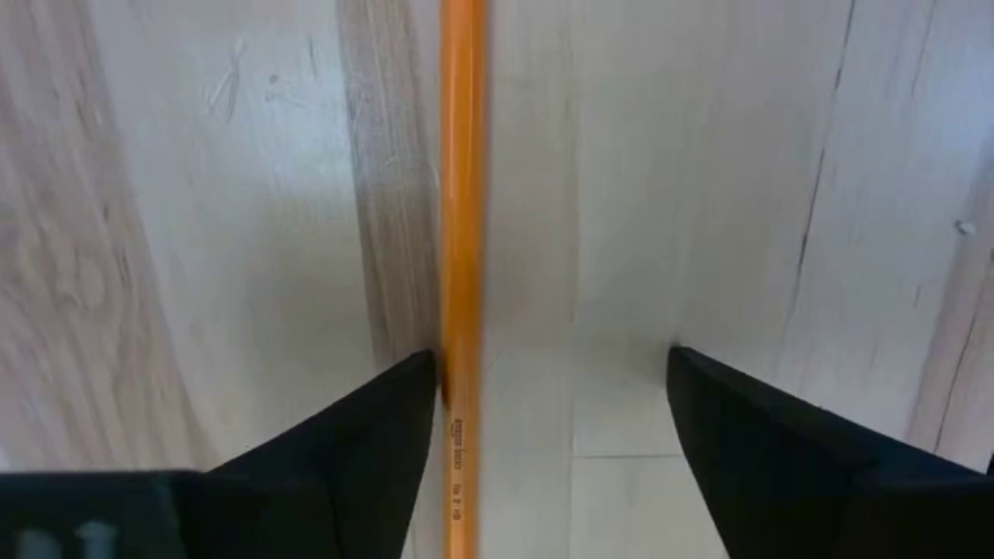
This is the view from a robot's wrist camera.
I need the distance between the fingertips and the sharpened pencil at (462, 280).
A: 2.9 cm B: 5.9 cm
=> A
